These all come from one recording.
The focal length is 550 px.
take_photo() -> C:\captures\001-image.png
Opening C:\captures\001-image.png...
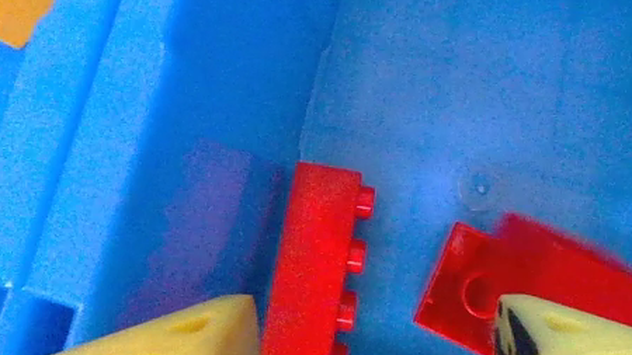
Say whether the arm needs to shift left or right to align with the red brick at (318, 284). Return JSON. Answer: {"result": "left"}
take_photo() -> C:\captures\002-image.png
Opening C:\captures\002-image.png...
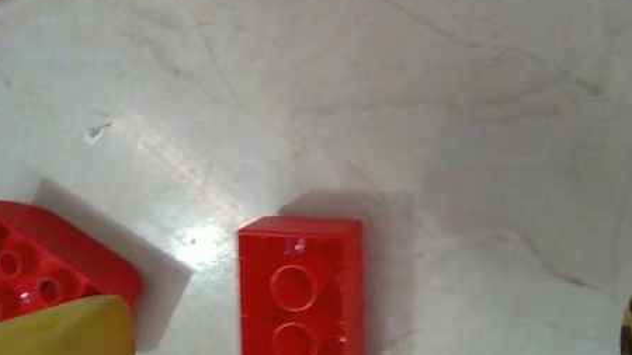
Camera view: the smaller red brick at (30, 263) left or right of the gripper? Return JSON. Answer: {"result": "left"}
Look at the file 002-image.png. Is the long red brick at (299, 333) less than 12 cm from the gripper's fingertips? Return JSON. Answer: {"result": true}
